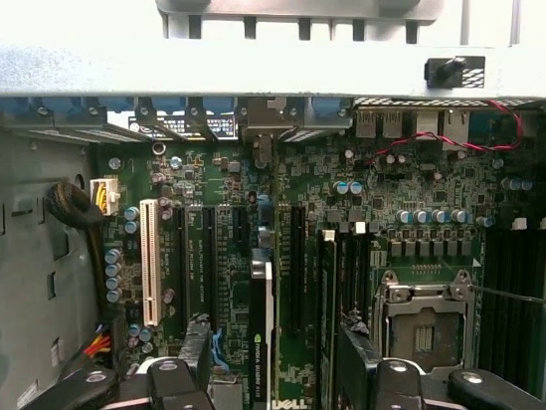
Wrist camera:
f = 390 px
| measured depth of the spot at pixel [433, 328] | 29.2 centimeters |
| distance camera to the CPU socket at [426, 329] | 29.2 centimeters |
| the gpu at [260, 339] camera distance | 21.2 centimeters |
